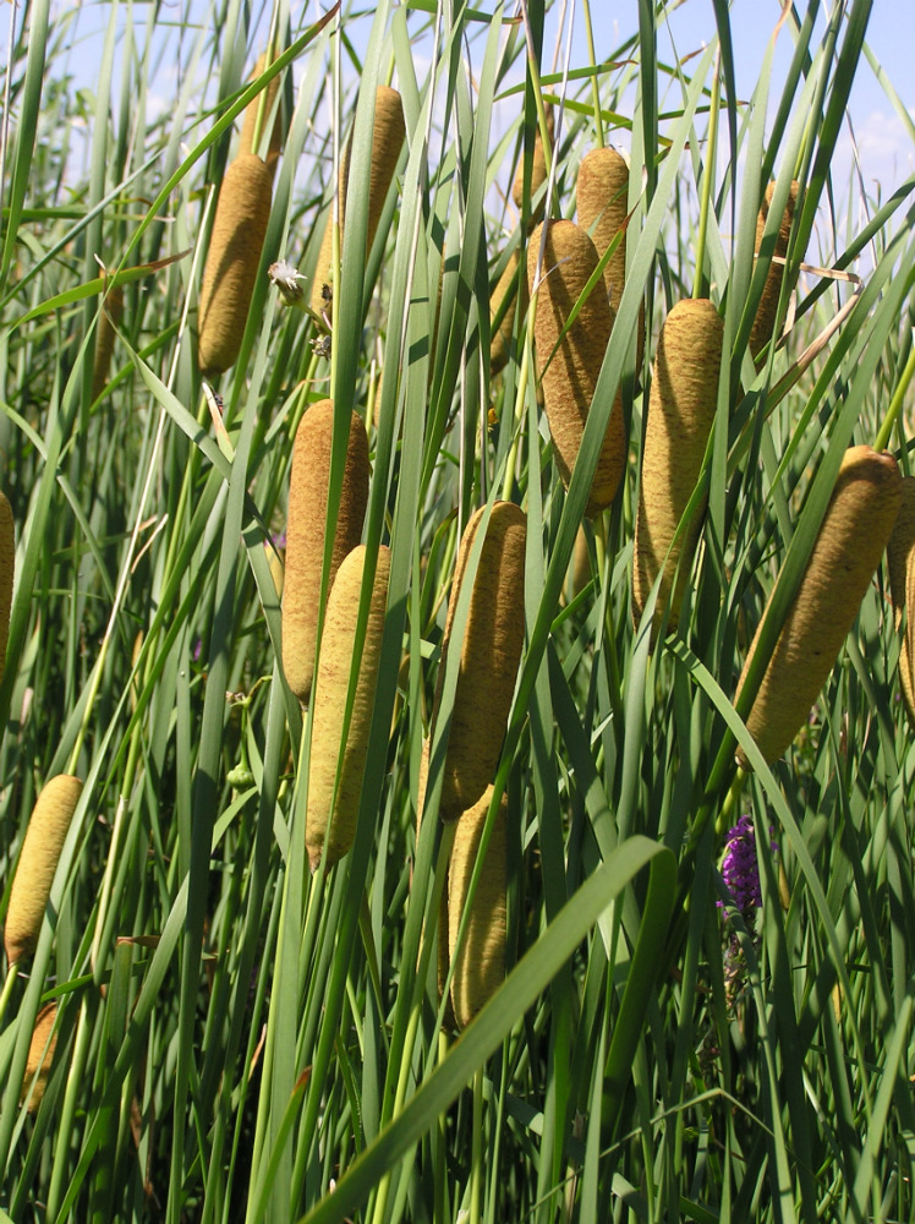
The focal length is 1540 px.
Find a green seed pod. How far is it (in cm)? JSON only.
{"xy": [674, 452], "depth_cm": 49.4}
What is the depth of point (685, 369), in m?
0.493
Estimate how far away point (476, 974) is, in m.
0.508
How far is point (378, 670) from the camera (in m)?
0.462
